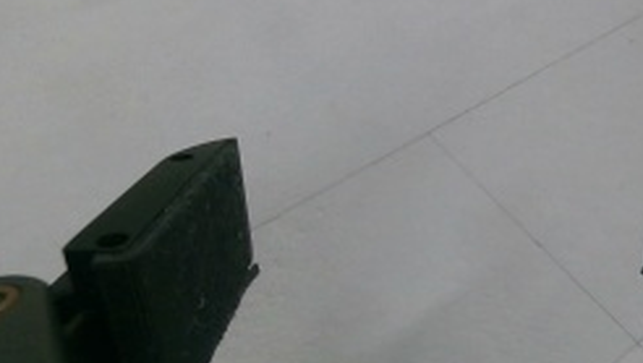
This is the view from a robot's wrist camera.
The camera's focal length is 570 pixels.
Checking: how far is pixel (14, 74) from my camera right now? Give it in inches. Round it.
9 in.

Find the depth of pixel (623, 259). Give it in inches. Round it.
That's 6 in.

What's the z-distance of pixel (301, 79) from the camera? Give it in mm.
I'd say 211 mm.

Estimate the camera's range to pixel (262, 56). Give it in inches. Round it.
9 in from the camera.

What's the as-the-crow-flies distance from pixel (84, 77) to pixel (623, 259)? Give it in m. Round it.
Roughly 0.19 m.

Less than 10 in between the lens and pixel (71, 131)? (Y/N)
Y

